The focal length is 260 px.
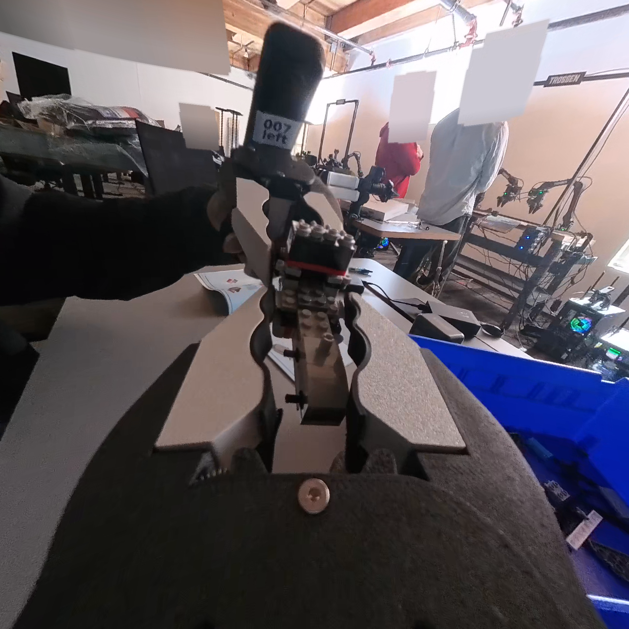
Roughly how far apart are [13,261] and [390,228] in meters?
1.39

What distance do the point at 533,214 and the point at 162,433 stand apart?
3.80 meters

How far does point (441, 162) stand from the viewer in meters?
1.61

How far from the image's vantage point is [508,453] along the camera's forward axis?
2.46 inches

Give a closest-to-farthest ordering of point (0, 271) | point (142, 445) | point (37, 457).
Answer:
1. point (142, 445)
2. point (37, 457)
3. point (0, 271)

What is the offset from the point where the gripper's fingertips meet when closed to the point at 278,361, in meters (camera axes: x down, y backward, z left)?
(0.081, -0.217, 0.049)

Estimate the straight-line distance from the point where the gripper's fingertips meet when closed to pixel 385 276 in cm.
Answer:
66.9

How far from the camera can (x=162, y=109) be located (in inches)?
188.51

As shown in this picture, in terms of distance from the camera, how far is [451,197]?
1646mm

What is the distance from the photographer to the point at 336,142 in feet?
15.42

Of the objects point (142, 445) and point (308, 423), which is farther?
point (308, 423)

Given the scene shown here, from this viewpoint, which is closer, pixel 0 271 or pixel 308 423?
pixel 308 423

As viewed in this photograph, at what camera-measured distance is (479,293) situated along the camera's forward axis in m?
3.40

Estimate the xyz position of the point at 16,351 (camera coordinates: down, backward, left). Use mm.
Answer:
(41, -292, 330)

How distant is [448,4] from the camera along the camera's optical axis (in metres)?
3.05

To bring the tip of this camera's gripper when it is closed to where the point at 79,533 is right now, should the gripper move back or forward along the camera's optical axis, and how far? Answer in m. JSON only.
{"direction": "back", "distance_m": 0.105}

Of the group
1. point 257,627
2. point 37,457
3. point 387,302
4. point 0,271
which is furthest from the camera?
point 387,302

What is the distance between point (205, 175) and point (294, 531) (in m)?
1.85

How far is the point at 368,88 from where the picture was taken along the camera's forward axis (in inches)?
186.30

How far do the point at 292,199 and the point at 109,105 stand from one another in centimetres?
619.4

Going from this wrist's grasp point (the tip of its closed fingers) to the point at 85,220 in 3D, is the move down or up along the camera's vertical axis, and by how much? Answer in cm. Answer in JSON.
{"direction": "up", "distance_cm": 8.5}

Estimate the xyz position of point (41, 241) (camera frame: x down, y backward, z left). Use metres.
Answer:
(-0.076, -0.275, 0.284)

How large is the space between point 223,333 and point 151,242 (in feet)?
0.84

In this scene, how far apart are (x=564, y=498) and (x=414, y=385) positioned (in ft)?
1.08

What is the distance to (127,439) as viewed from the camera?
0.06 metres

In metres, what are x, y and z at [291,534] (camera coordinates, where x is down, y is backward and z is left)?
(0.038, -0.045, 0.004)

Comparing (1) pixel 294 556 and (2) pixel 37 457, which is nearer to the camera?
(1) pixel 294 556
